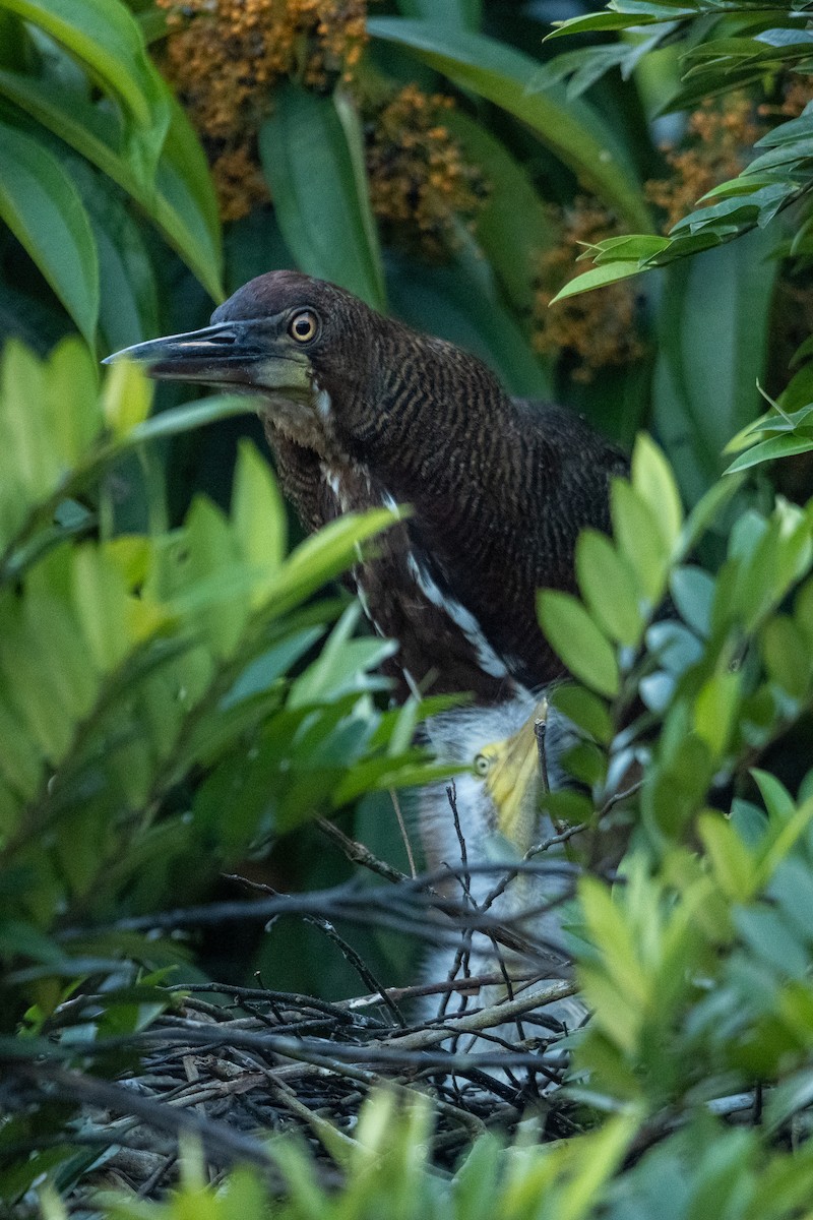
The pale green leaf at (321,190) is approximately 0.2 feet in width.
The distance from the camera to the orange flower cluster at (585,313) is 4.8 feet.
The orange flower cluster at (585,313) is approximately 0.2 feet in width.
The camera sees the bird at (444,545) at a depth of 4.2 feet.
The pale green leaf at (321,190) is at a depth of 4.5 feet.
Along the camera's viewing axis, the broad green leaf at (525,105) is 4.4 feet out.
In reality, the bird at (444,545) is 0.5 feet wide.
